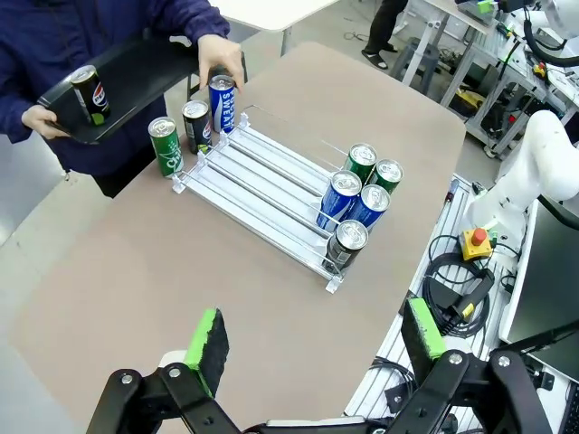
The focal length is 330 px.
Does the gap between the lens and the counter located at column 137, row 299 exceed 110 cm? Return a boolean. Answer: False
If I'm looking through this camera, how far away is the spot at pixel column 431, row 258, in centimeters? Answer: It's about 82.8 cm away.
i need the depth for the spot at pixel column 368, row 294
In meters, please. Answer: Somewhere near 0.601 m.
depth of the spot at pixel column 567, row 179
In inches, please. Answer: 20.6 in or so.
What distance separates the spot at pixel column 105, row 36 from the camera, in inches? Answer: Depth: 19.8 in.
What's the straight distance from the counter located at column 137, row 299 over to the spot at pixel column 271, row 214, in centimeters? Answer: I'd say 30.6 cm.
